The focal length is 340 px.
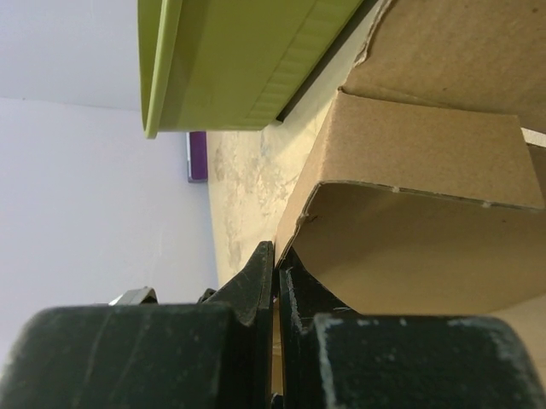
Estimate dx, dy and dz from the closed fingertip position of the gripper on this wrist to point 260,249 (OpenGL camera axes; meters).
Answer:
(-0.006, 0.002, 0.017)

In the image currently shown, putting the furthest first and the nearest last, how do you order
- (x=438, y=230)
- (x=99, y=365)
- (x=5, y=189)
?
1. (x=5, y=189)
2. (x=438, y=230)
3. (x=99, y=365)

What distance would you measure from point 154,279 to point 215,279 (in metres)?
0.14

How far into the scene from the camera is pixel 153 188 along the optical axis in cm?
79.6

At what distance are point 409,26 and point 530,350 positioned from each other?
0.18 m

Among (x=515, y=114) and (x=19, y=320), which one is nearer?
(x=515, y=114)

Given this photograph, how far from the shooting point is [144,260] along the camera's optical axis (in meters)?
0.75

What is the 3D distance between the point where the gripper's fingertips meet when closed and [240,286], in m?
0.06

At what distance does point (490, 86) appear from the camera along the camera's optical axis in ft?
0.31

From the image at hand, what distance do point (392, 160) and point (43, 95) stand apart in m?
0.87

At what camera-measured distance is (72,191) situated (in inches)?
28.47

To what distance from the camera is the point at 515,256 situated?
0.15 meters

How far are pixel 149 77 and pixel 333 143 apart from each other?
43.2cm

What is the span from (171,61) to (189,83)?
0.115ft

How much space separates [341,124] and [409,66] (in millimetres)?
24

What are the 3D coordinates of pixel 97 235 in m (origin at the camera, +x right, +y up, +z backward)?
(-0.395, -0.056, -0.722)

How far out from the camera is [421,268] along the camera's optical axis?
16.3cm

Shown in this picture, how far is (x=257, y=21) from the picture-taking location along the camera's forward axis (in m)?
0.26

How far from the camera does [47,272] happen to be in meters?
0.67

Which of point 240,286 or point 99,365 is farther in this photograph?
point 240,286

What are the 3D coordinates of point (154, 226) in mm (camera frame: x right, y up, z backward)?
(-289, -38, -776)

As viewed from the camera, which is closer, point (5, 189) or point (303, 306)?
point (303, 306)

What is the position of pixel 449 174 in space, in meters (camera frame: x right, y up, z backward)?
(0.044, 0.009, -0.087)

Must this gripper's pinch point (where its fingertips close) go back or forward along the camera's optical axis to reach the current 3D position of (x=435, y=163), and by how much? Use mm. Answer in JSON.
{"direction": "back", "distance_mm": 61}

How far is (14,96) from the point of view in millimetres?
713

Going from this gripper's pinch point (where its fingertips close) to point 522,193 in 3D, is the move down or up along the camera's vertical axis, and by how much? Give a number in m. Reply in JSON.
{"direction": "up", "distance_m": 0.022}

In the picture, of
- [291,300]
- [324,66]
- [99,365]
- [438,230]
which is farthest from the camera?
[324,66]
